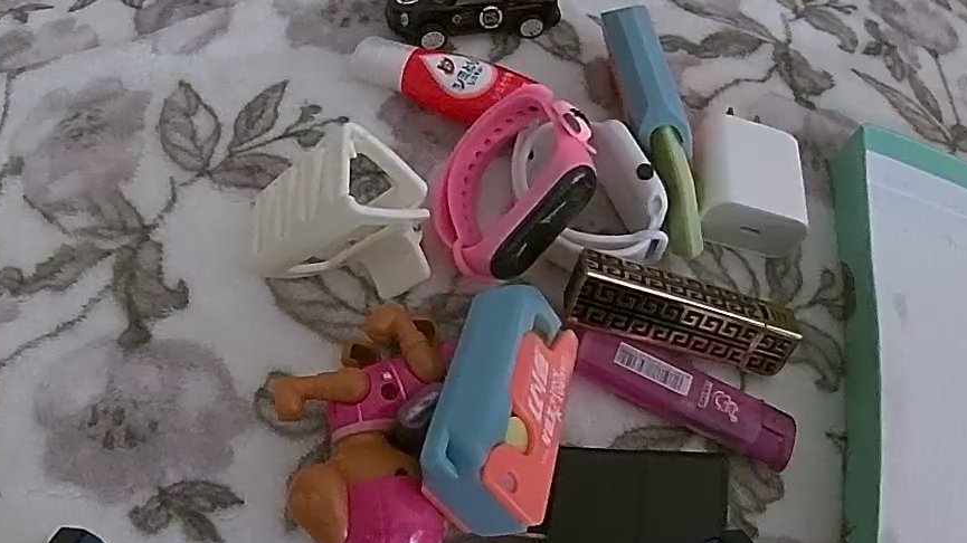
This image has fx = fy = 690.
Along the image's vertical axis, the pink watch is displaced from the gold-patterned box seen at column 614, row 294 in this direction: up.
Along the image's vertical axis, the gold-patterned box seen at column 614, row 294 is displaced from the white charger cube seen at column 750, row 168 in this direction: down.
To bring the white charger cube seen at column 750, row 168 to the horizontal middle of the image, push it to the left.
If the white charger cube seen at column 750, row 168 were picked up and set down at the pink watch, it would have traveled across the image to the left.
